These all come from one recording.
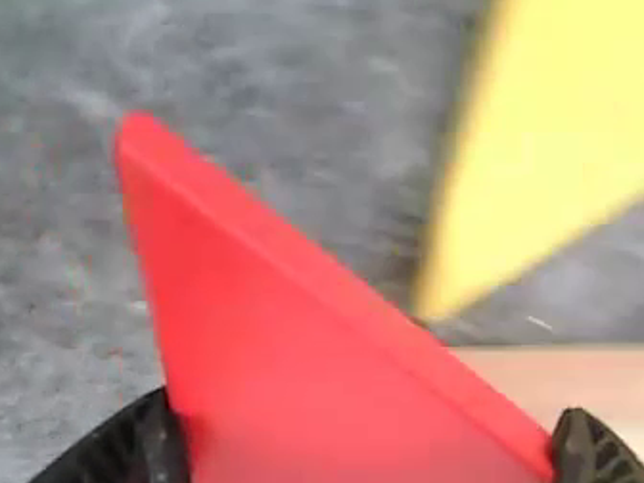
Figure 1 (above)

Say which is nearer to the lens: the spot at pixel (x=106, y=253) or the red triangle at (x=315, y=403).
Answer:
the red triangle at (x=315, y=403)
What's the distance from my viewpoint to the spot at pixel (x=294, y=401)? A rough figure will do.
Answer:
0.11 meters
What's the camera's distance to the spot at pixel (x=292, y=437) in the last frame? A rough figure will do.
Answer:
0.12 meters
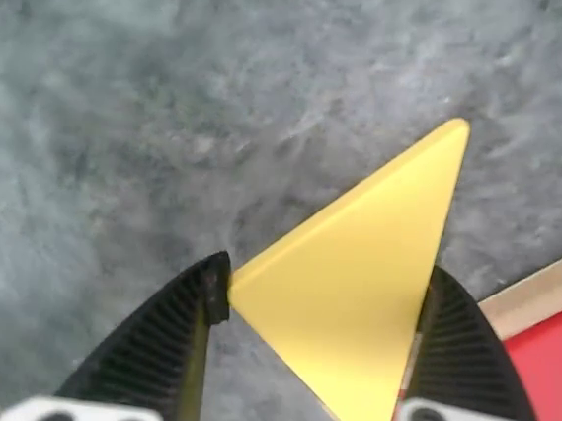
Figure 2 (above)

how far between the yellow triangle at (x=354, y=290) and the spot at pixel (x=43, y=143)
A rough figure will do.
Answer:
0.10 meters
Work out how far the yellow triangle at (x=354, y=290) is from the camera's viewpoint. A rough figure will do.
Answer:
0.12 meters
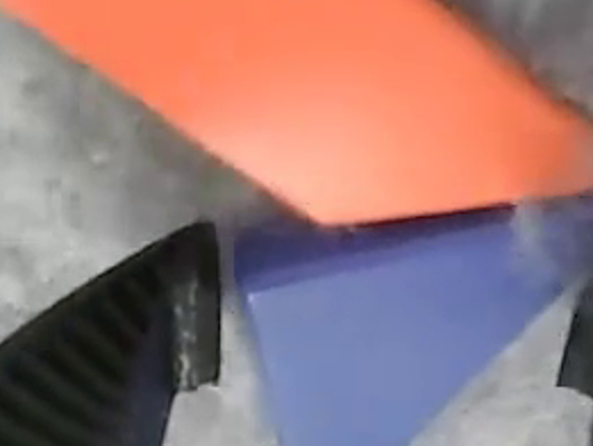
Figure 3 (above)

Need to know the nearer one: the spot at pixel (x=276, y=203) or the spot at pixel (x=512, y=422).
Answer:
the spot at pixel (x=276, y=203)
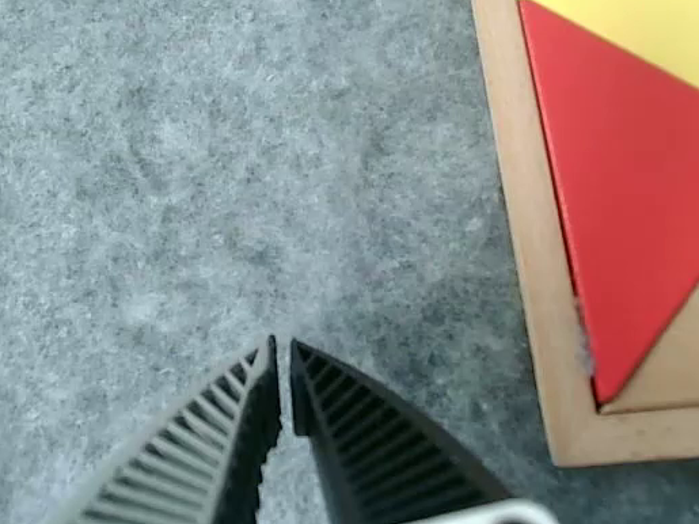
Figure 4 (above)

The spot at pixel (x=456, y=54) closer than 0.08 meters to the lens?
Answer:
nope
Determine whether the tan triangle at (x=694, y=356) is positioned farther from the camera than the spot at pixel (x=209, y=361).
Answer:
nope
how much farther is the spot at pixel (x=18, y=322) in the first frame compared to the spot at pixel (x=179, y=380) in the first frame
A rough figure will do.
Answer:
0.04 meters
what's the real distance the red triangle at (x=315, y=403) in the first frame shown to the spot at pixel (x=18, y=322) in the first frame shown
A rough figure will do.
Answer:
0.07 meters
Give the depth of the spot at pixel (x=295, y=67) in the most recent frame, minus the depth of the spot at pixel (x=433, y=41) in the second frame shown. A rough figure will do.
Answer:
0.05 meters
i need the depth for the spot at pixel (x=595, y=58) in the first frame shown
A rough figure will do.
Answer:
0.13 meters
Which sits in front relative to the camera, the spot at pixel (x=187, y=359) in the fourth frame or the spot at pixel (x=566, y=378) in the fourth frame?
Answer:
the spot at pixel (x=566, y=378) in the fourth frame
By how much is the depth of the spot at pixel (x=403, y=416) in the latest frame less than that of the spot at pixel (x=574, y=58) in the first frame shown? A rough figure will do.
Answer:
0.04 meters
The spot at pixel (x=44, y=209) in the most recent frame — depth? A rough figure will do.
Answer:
0.17 meters
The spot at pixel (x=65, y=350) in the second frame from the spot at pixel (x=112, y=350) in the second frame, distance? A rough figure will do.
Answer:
0.09 meters
